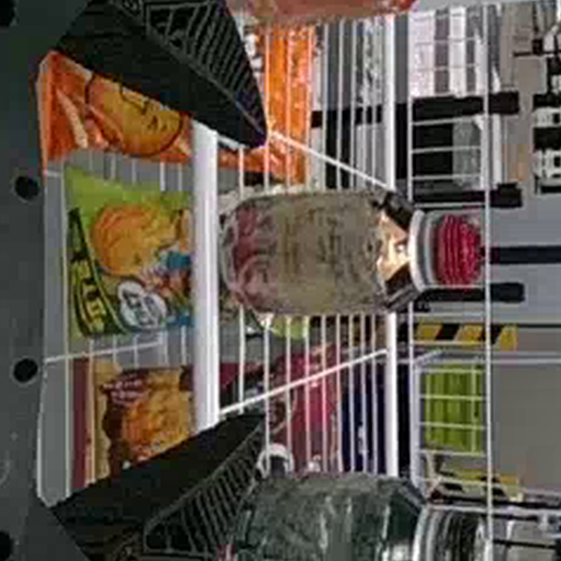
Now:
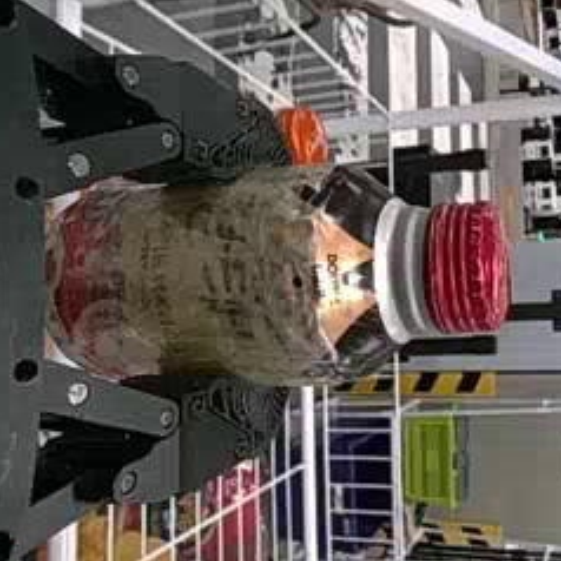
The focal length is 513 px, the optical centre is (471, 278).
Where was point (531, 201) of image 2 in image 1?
[541, 169]
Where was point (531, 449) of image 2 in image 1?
[550, 402]
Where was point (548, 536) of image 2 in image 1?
out of view
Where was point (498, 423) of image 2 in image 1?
[518, 376]
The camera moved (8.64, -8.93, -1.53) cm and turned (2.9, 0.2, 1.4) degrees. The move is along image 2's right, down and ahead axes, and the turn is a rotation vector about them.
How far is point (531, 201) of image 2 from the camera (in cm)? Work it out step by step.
In image 1: (541, 169)
Lens distortion: small
Without the rotation = (541, 169) rotated by (-2.9, -0.2, -1.4) degrees = (536, 194)
Parallax in y = 194 - 201 = -7 px, too small to triangulate
Estimated depth ≈ 831.8 cm
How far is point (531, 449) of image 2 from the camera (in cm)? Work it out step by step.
In image 1: (550, 402)
Lens distortion: small
Without the rotation = (550, 402) rotated by (-2.9, -0.2, -1.4) degrees = (553, 428)
Parallax in x = 553 - 531 = 22 px
Pixels from centre = 553 - 471 = 82 px
Depth = (focal length × move right - pixels from centre × move ahead) / parallax = (513 × 8.64 - 82 × (-1.53)) / 22 = (4432.32 - (-125.46)) / 22 = 4557.78 / 22 = 207.2 cm
